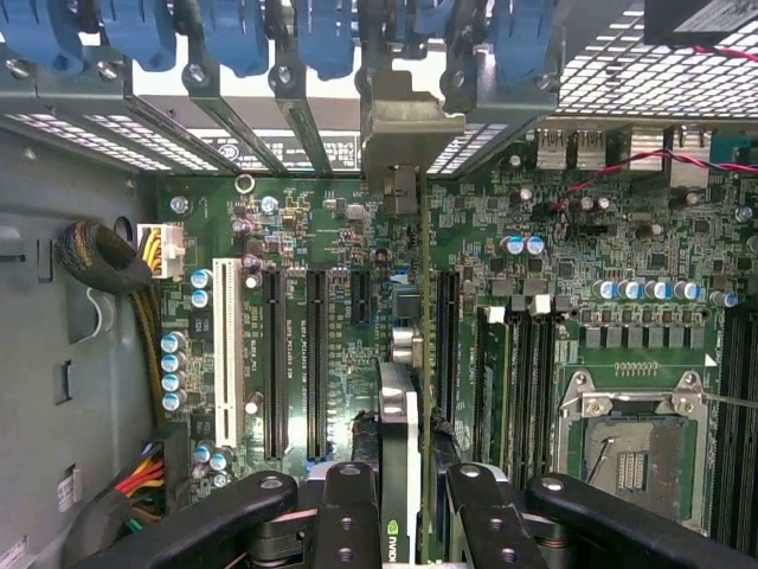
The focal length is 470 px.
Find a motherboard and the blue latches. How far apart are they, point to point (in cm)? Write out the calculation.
Motherboard: at (297, 227), depth ≈ 21.9 cm
Blue latches: at (238, 36), depth ≈ 9.5 cm
Gap across the image ≈ 2.4 cm
Depth gap = 21.9 − 9.5 = 12.4 cm
Total distance = √(gap across the image² + depth gap²) = √(2.4² + 12.4²) = 12.6 cm
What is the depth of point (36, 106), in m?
0.114
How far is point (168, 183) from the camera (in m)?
0.215
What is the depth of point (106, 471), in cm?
18.7
